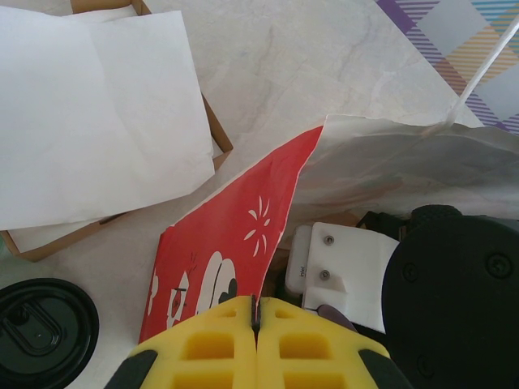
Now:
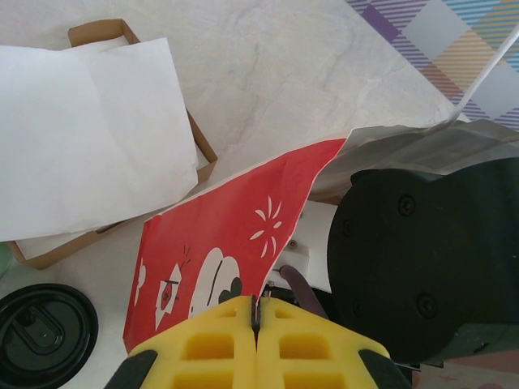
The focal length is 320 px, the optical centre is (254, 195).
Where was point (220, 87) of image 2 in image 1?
[232, 70]
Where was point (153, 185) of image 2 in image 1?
[164, 174]
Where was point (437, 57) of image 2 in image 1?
[451, 53]
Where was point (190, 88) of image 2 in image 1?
[201, 69]
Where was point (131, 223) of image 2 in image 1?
[135, 213]
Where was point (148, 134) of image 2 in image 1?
[159, 117]
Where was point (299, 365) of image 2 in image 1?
on the gripper
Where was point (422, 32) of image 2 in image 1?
[438, 26]
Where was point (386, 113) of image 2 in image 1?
[400, 109]
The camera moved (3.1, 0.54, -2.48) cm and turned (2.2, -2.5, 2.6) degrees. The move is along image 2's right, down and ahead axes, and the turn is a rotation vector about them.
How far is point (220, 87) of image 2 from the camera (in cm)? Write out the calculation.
Same point in image 1: (232, 70)
Lens distortion: small
With the camera's turn undone = (232, 70) rotated by (-2.2, 2.5, -2.6) degrees = (241, 85)
Disparity in x = 241 − 220 = 21 px
Pixels from centre = 241 − 254 = -13 px
Depth = (focal length × move right − pixels from centre × move ahead) / disparity = (320 × 3.1 − (-13) × (-2.48)) / 21 = (992 − 32.24) / 21 = 959.76 / 21 = 45.7 cm
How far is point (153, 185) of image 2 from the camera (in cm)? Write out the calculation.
Same point in image 1: (164, 174)
Lens distortion: small
With the camera's turn undone = (164, 174) rotated by (-2.2, 2.5, -2.6) degrees = (178, 190)
Disparity in x = 178 − 153 = 25 px
Pixels from centre = 178 − 254 = -76 px
Depth = (focal length × move right − pixels from centre × move ahead) / disparity = (320 × 3.1 − (-76) × (-2.48)) / 25 = (992 − 188.48) / 25 = 803.52 / 25 = 32.1 cm
